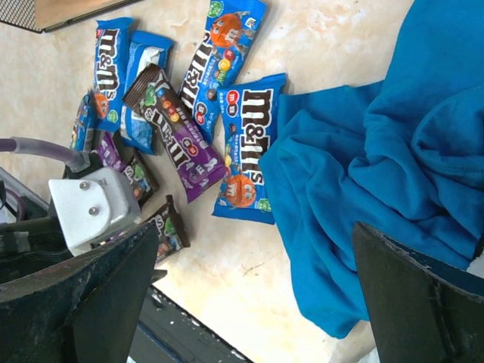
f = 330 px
### Which way does the purple packet at (153, 100) travel if it's shoved inward, toward the photo's middle, left or right?
right

### If the gripper and the purple packet at (153, 100) were listed in the camera's left-to-right order, would the purple packet at (153, 100) come first?
yes

